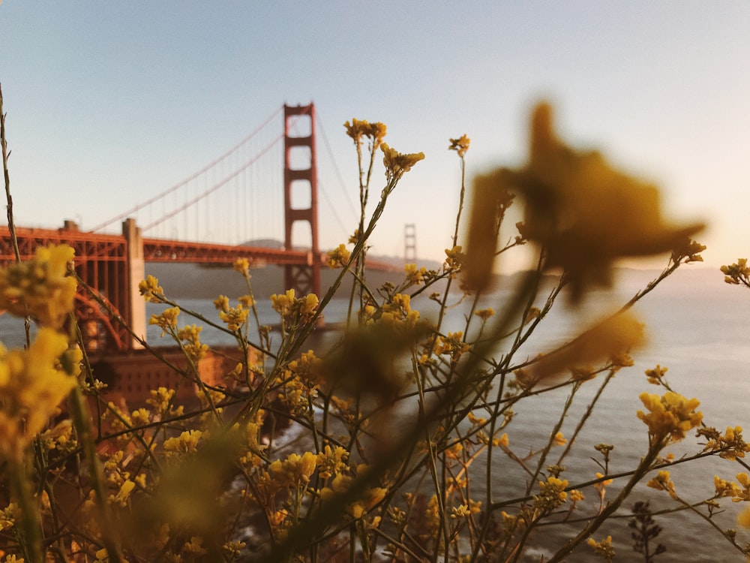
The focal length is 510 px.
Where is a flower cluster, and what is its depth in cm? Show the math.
Location: (669, 416)
Edges: (637, 414), (702, 417)
Size in the image = sqrt((702 - 637)**2 + (417 - 414)**2) = 65 px
Real size ~ 2.2 cm
Distance from the camera = focal length * real size / size in the image = 510 * 2.2 / 65 = 17.3 cm
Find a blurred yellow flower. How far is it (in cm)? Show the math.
Location: (584, 207)
Edges: (526, 164), (649, 254)
Size in the image = sqrt((649 - 526)**2 + (254 - 164)**2) = 152 px
Real size ~ 2.3 cm
Distance from the camera = focal length * real size / size in the image = 510 * 2.3 / 152 = 7.7 cm
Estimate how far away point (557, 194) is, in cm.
8.0
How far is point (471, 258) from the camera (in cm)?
8.4
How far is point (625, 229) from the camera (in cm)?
7.5
